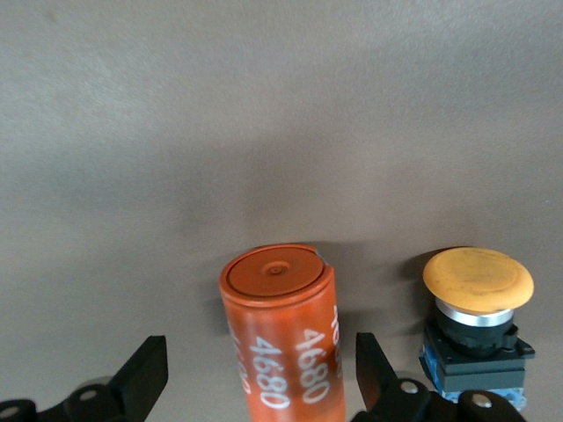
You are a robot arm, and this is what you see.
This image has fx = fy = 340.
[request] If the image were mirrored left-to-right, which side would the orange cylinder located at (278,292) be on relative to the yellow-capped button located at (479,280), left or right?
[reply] right
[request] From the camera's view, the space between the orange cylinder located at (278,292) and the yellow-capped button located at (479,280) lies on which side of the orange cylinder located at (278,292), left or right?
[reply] right
